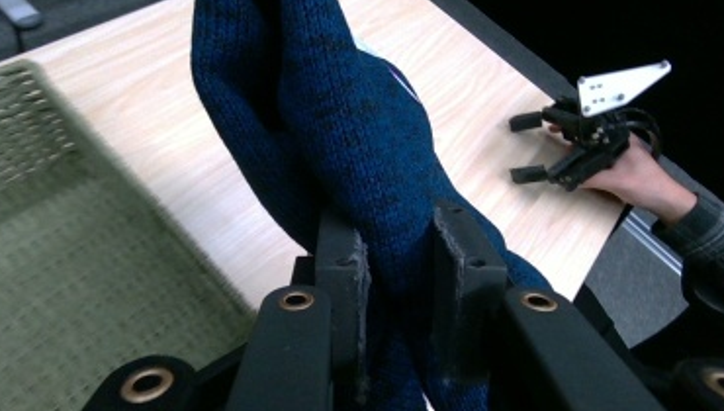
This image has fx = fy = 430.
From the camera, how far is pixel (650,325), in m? Close to 1.349 m.
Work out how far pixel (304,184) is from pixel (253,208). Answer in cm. Best guess: 33.2 cm.
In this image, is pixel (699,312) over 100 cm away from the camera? Nope.
